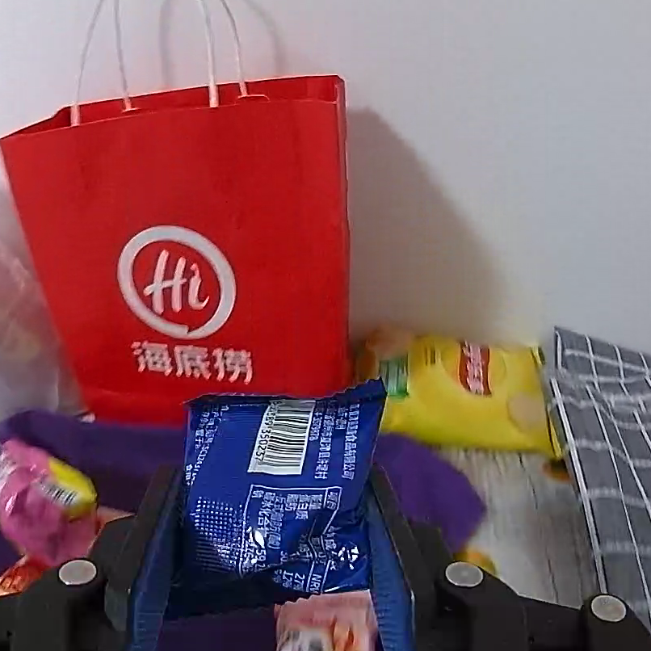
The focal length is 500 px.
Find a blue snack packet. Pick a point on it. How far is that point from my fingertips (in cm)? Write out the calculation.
Where the fingertips would meet: pixel (276, 490), depth ≈ 12.9 cm
Blue snack packet: pixel (276, 472), depth ≈ 10.7 cm
Ahead = object depth − fingertip depth = 10.7 − 12.9 = -2.2 cm
Right of the fingertips ≈ 0.0 cm
Down from the fingertips ≈ -1.0 cm
Distance = √(ahead² + right² + down²) = √((-2.2)² + 0.0² + (-1.0)²) = 2.4 cm
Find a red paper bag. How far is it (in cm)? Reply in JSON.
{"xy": [186, 232], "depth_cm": 29.8}
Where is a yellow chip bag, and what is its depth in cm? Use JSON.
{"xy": [451, 392], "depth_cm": 38.0}
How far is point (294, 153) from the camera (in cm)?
25.0
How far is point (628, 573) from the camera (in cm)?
23.4
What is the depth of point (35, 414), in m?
0.396
